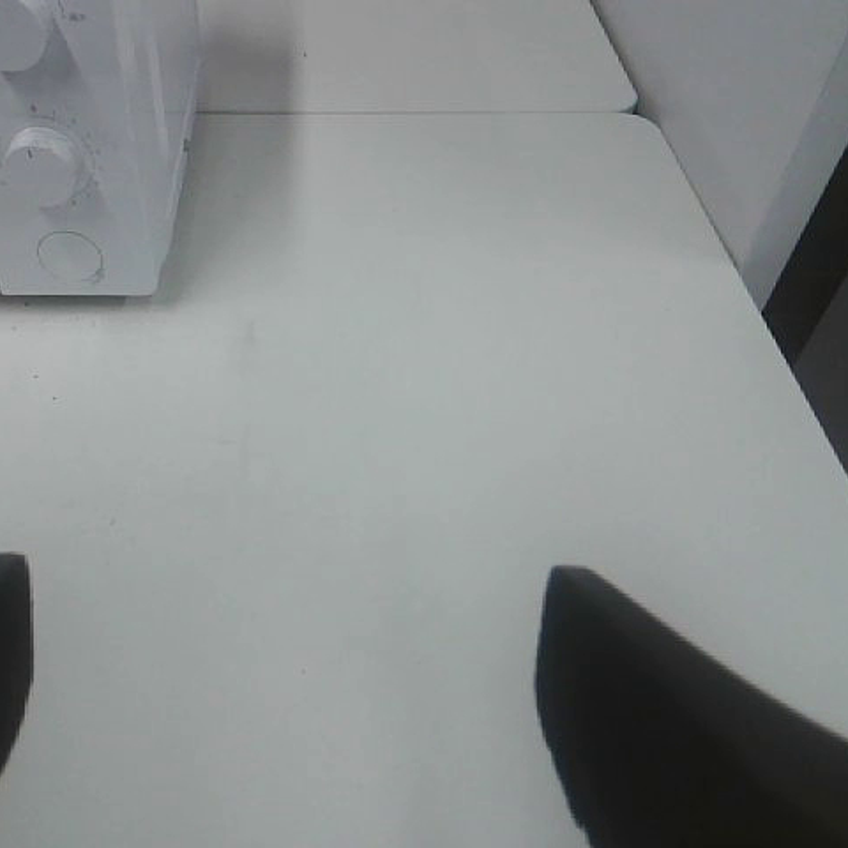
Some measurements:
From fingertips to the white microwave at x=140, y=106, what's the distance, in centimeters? about 38.8 centimeters
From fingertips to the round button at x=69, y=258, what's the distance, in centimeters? about 40.9 centimeters
